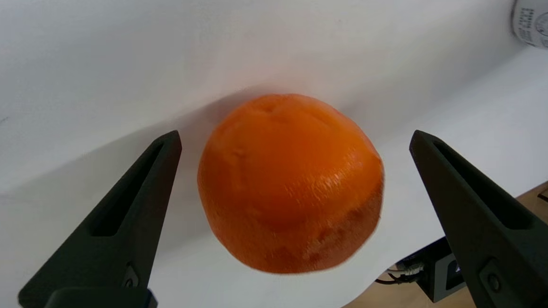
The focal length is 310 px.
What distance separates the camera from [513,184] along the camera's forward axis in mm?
273

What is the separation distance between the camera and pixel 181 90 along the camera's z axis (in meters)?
0.138

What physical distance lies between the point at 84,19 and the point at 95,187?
0.076m

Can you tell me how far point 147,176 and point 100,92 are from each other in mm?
58

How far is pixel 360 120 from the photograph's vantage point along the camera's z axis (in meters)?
0.180

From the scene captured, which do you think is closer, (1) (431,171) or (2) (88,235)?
(2) (88,235)

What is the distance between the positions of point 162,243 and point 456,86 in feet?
0.674

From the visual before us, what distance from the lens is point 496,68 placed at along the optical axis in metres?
0.195

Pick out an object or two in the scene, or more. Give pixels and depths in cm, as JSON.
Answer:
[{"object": "orange", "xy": [291, 186], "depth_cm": 9.7}]

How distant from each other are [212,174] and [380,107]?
0.115 meters

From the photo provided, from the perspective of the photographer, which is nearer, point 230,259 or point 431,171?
point 431,171

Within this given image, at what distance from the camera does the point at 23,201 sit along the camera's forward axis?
140mm

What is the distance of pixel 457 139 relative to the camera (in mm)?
217

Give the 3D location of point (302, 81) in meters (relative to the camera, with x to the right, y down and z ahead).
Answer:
(0.015, -0.037, 0.156)

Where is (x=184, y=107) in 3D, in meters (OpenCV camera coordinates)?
(-0.042, -0.021, 0.142)

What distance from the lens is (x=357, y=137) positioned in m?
0.111

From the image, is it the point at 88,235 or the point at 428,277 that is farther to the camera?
the point at 428,277

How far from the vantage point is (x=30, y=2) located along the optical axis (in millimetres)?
107
